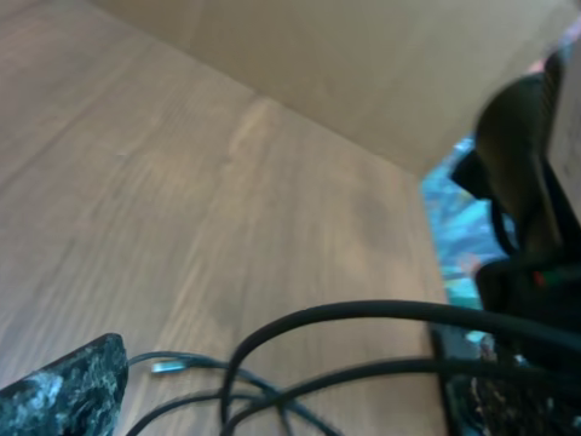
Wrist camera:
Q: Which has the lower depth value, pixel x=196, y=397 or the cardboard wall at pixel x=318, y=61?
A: pixel x=196, y=397
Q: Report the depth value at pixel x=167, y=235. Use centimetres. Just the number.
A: 47.9
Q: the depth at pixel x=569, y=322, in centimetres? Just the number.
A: 9.0
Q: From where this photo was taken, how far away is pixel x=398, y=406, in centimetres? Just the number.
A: 46.9
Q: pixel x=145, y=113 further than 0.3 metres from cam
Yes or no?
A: Yes
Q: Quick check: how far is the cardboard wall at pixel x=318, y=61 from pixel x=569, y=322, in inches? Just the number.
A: 30.2
